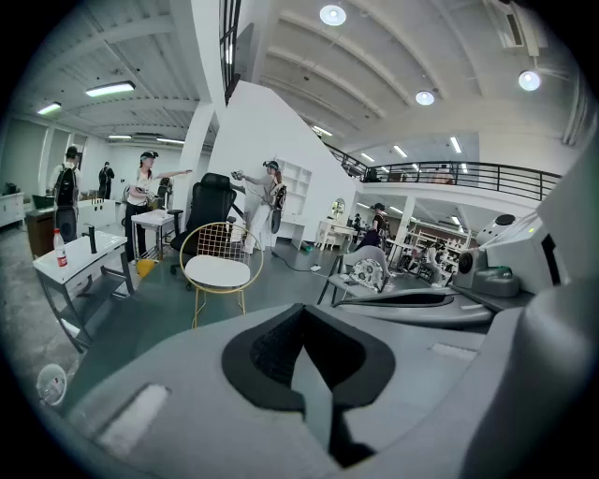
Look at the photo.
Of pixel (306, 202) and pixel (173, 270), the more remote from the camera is pixel (306, 202).
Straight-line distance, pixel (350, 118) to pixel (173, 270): 801 centimetres.
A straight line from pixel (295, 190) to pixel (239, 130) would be 182 centimetres long.
